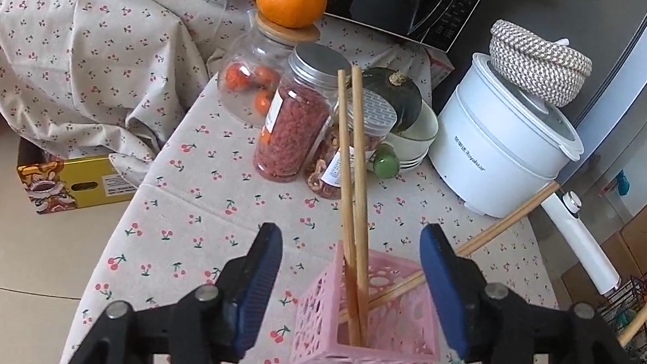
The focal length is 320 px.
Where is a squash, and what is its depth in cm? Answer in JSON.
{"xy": [390, 84], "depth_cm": 40.3}
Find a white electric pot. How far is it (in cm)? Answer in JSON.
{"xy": [499, 144], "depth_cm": 39.0}
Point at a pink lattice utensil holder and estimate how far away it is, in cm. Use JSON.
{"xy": [402, 335], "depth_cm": 20.1}
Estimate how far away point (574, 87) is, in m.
0.363
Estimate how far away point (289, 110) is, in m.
0.285
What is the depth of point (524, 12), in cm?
60.6
